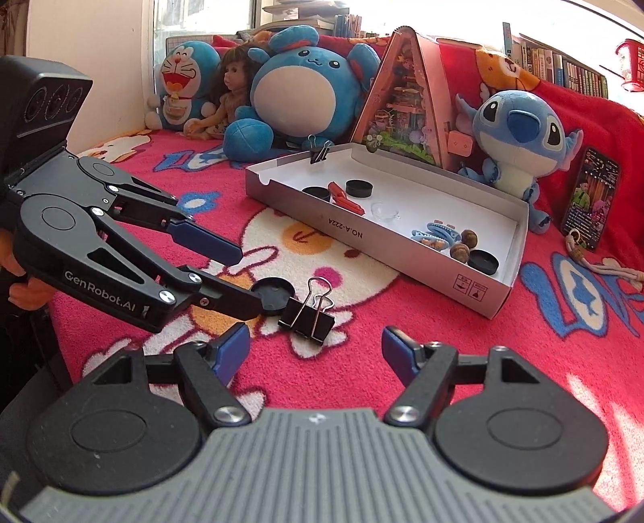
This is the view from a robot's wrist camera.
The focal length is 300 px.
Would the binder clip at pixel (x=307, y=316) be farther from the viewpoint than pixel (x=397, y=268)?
No.
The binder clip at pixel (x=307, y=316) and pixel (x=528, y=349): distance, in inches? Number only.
6.8
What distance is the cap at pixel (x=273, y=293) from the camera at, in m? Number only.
0.215
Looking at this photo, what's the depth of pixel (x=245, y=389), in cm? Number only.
15.9
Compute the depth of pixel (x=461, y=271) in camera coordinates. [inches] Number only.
8.2
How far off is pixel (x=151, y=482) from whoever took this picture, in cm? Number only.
3.3
